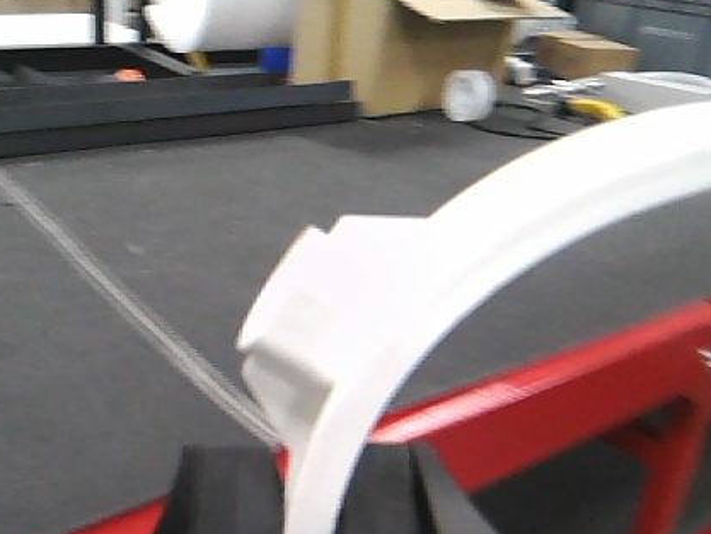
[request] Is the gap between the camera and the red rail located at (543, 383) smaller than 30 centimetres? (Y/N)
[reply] N
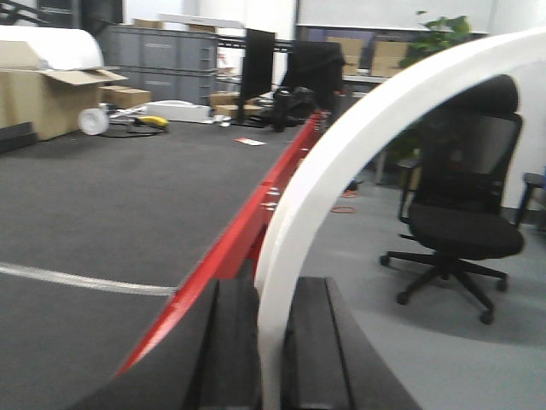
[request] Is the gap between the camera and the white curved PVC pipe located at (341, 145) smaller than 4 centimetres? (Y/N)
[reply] N
